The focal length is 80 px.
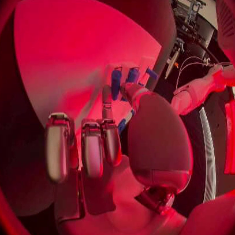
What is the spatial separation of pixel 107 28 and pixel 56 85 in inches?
3.32

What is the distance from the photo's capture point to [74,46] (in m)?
0.062

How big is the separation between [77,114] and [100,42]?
9.8cm

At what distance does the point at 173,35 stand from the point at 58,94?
58.8 centimetres

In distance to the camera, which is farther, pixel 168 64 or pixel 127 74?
pixel 168 64

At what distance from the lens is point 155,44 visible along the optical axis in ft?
0.614

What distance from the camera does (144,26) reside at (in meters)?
0.111

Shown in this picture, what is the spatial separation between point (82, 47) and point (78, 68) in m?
0.021

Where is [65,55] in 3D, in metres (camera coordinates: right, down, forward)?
(-0.056, -0.051, 0.060)

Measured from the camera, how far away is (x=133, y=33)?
4.22 inches

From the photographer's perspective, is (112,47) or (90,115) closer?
(112,47)

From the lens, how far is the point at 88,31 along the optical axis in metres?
0.062

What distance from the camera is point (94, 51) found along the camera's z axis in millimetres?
84

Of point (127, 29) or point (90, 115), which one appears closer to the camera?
point (127, 29)

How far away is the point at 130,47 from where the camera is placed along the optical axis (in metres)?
0.126

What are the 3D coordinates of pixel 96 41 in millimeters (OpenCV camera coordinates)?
(-28, -75, 76)

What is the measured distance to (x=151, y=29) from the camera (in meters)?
0.130

